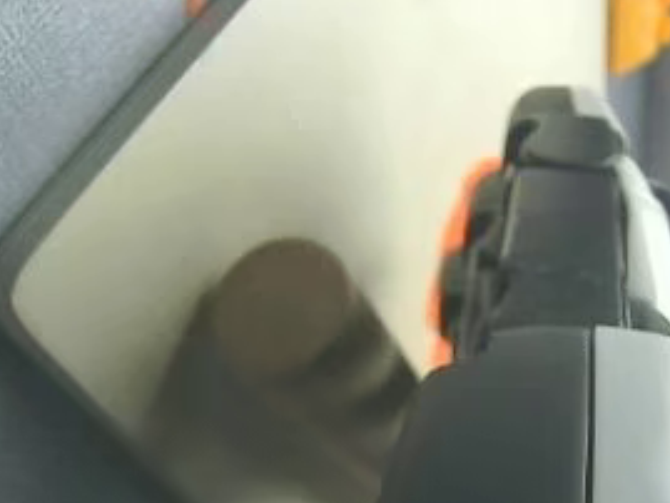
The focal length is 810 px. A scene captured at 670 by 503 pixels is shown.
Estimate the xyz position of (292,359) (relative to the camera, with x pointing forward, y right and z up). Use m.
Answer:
(0.127, -0.007, -0.017)

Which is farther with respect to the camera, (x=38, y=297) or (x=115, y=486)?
(x=115, y=486)

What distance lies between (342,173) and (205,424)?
0.059m

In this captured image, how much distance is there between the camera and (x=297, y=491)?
184 millimetres

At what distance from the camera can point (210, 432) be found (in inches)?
6.04

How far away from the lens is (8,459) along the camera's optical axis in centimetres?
12.5

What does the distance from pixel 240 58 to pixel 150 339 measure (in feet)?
0.158

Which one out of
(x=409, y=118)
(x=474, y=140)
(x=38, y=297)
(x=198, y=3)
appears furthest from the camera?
(x=474, y=140)

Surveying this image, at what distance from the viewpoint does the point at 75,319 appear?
0.123 meters

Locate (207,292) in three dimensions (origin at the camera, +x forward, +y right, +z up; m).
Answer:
(0.140, -0.021, -0.007)

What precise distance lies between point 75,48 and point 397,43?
3.11 inches

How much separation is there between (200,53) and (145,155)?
0.019 m

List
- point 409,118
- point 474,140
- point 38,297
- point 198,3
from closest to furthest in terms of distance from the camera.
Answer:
point 38,297 → point 198,3 → point 409,118 → point 474,140

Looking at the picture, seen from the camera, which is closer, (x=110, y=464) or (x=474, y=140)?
(x=110, y=464)

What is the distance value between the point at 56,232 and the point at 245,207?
0.040 m

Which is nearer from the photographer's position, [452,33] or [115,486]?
[115,486]

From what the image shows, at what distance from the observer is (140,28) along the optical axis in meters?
0.132

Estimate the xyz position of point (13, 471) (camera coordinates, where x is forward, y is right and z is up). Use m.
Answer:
(0.125, -0.049, -0.034)

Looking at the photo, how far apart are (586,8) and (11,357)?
0.229m

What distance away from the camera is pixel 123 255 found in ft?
0.422

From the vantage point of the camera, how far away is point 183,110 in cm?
13.4

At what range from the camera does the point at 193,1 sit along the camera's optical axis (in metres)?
0.141

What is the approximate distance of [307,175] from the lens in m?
0.164
